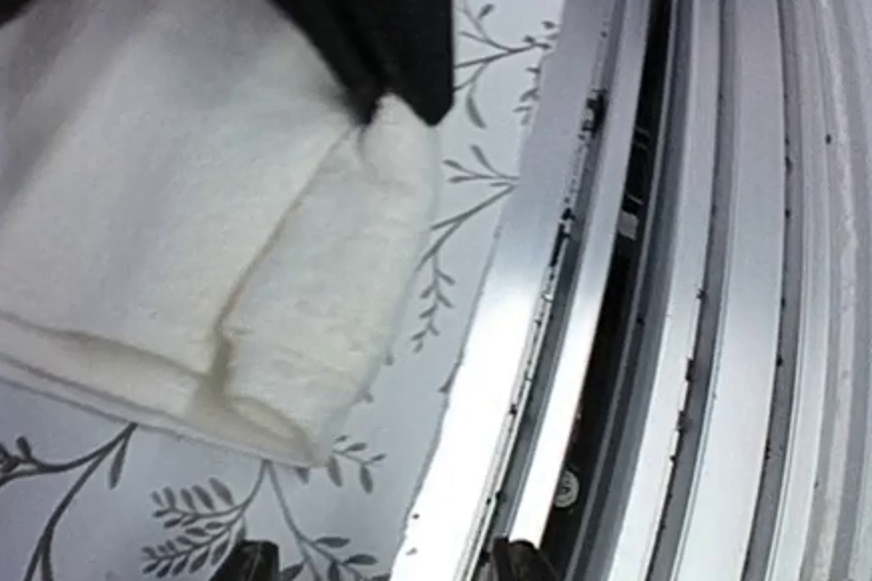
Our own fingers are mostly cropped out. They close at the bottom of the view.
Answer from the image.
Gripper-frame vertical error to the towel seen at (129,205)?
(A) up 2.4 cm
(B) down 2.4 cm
(A)
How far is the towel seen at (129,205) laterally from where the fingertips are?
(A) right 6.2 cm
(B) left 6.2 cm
(B)
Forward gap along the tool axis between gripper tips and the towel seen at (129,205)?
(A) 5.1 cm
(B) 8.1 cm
(B)
